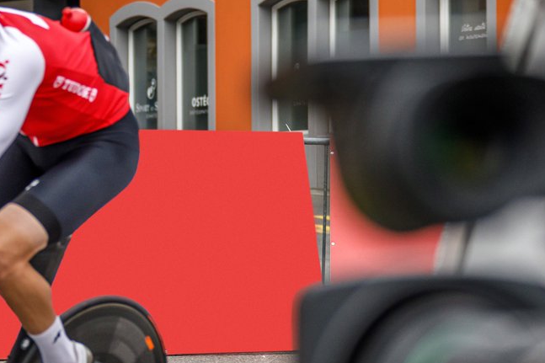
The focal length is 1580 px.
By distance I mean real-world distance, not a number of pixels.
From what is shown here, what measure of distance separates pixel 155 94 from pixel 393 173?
1086 inches

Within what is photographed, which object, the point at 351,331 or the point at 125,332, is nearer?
the point at 351,331

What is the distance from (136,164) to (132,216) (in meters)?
4.53

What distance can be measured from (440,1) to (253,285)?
13.6 m

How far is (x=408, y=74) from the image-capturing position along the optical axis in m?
1.63

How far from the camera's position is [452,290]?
1745 mm

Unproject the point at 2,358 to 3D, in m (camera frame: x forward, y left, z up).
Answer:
(9.20, 1.58, -1.03)

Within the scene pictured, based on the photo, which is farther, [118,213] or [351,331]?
[118,213]

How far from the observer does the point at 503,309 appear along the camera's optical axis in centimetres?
178

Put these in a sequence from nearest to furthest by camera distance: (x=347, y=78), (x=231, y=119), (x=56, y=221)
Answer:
(x=347, y=78), (x=56, y=221), (x=231, y=119)

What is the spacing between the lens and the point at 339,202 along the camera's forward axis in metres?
1.74

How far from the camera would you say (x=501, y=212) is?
5.37 feet

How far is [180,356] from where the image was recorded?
31.5 feet

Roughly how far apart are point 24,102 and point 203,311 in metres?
5.34

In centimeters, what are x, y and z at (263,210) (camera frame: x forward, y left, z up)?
(1007, 6, -19)

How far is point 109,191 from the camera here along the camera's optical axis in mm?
4948

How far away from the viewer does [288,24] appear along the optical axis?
2613 cm

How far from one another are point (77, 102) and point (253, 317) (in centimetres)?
513

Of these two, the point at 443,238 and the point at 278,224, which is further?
the point at 278,224

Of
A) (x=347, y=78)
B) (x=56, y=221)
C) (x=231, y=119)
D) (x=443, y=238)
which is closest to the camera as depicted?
(x=347, y=78)

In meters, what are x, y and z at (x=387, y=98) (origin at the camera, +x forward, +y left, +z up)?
(1.60, -0.12, 0.08)

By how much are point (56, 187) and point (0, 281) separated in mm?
369

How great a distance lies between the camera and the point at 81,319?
194 inches
